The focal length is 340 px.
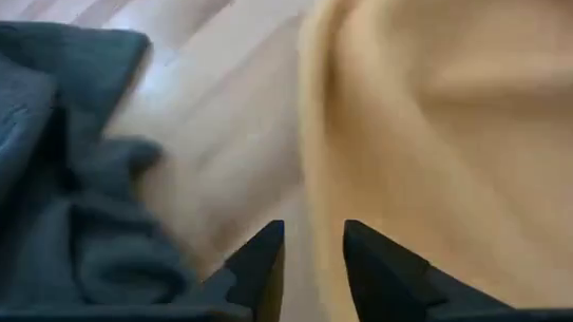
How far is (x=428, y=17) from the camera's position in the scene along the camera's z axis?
0.790 feet

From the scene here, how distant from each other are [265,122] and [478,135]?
5.46 inches

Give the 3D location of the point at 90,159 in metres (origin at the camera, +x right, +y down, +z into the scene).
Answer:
(-0.122, -0.001, 0.210)

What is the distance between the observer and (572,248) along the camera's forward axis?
0.195 metres

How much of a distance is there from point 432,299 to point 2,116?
234mm

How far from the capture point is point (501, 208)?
0.206m

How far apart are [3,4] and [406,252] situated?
1.207 feet

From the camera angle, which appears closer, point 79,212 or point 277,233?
point 277,233

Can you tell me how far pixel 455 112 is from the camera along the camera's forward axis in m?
0.229

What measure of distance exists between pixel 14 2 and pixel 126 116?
0.158 metres

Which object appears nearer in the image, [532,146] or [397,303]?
[397,303]

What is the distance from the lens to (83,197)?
0.198 meters

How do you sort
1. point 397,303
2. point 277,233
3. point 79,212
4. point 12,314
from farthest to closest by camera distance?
point 79,212
point 277,233
point 397,303
point 12,314

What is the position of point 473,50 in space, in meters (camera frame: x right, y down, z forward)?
(0.128, -0.076, 0.237)

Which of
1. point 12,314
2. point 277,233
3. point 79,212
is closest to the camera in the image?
point 12,314

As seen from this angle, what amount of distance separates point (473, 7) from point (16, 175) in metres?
0.307

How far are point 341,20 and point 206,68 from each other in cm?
10.0

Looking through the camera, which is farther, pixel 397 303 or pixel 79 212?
pixel 79 212

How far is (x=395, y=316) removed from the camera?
6.8cm

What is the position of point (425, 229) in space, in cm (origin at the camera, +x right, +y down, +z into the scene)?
(8.4, 4.2, 20.6)

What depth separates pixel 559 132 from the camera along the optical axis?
0.215m

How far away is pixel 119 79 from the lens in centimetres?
24.8

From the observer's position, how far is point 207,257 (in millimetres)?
204
